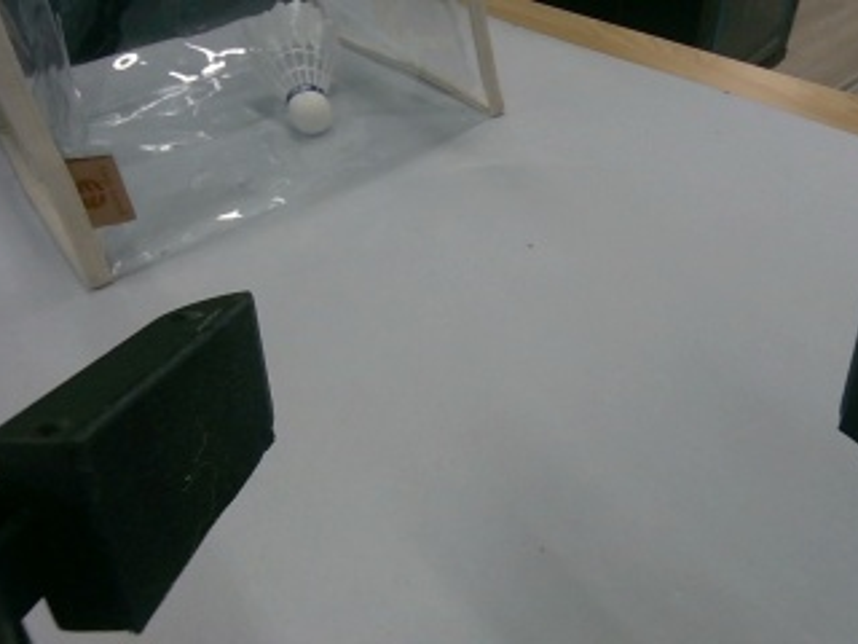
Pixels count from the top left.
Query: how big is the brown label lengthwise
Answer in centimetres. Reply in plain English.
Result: It measures roughly 2.9 cm.
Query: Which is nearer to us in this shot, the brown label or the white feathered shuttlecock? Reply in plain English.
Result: That would be the brown label.
